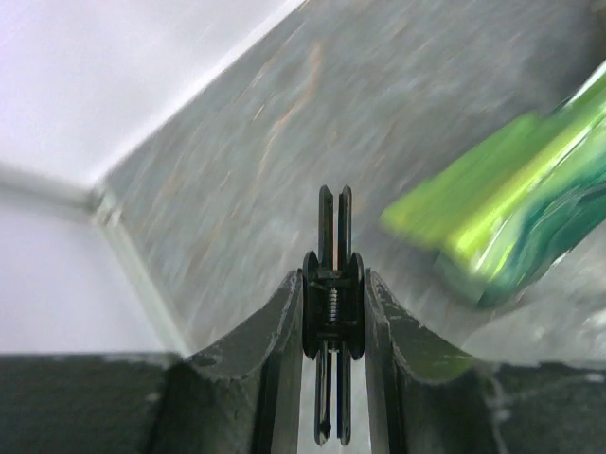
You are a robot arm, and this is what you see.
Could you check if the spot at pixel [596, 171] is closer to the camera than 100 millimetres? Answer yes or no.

no

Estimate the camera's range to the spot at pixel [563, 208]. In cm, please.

roughly 27.8 centimetres

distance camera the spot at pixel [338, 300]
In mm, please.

roughly 147 millimetres

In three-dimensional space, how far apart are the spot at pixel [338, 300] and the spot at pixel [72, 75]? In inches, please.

roughly 18.2 inches

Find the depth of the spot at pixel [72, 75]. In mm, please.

roughly 471 millimetres

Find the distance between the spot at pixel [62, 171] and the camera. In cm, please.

roughly 56.9 centimetres

